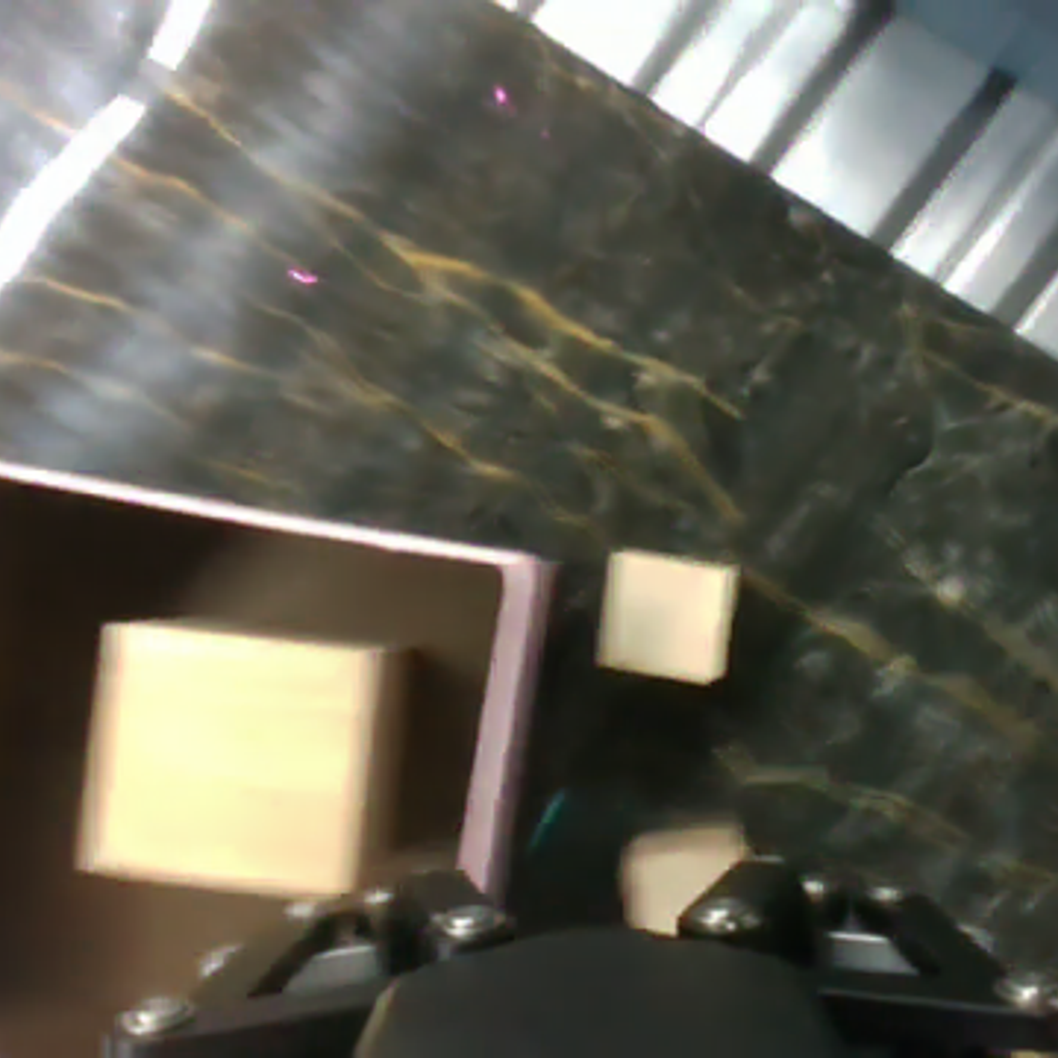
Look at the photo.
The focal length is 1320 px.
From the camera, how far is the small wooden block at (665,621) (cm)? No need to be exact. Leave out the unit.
34
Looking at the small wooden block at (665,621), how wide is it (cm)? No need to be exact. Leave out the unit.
3
